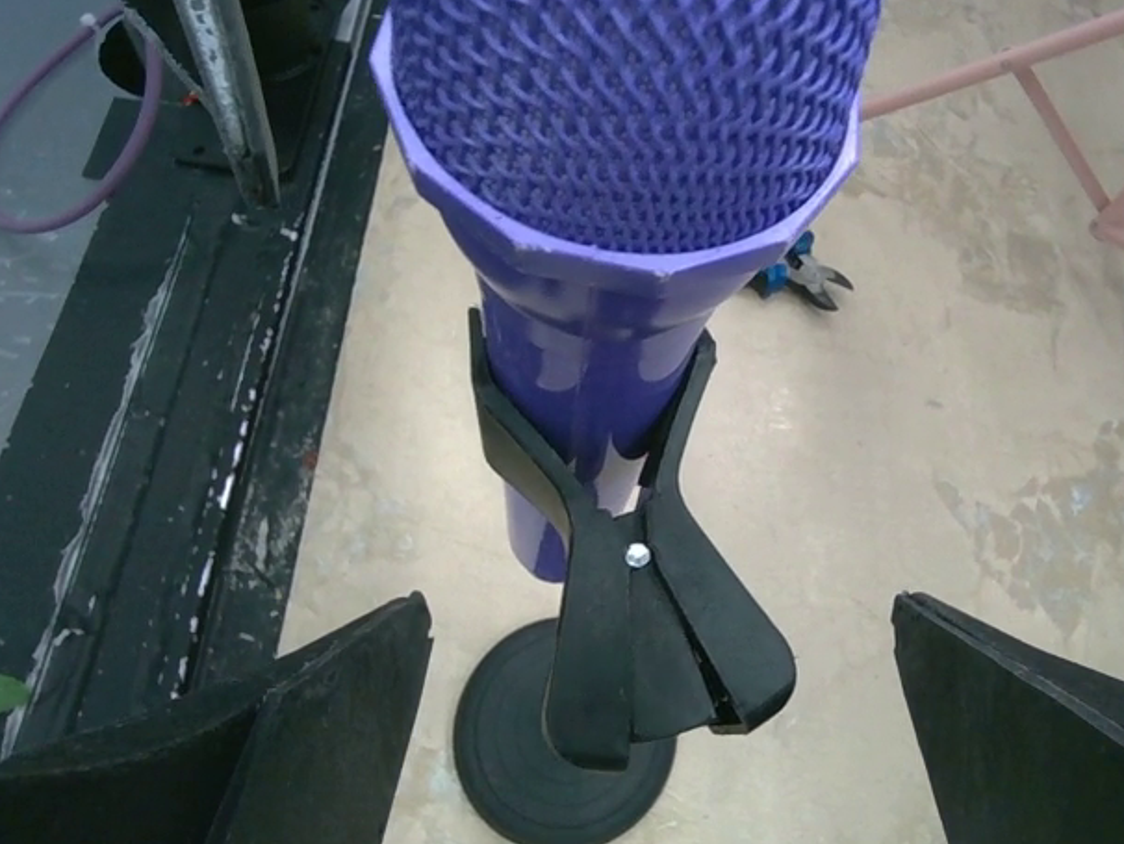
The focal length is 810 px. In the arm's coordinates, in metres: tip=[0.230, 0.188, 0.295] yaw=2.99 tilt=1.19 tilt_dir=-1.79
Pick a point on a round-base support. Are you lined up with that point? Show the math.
Round-base support: pixel (557, 807)
Going straight down, the gripper lands at: (660, 618)
Offset right in the image ≈ -0.002 m
Offset up in the image ≈ -0.030 m
Image right, in the arm's axes = (cos(yaw), sin(yaw)) = (cos(2.99), sin(2.99)) = (-0.989, 0.151)
Image up, in the arm's axes = (-sin(yaw), cos(yaw)) = (-0.151, -0.989)
Move = offset right × image right + offset up × image up = -0.002 × (-0.989, 0.151) + (-0.030) × (-0.151, -0.989) = (0.007, 0.029) m
Goal = tip + move = (0.230, 0.188) + (0.007, 0.029) = (0.237, 0.217) m
Length of the move = √(0.007² + 0.029²) = 0.030 m
Lined up (within 0.02 m)? 0.030 ≥ 0.02, so no
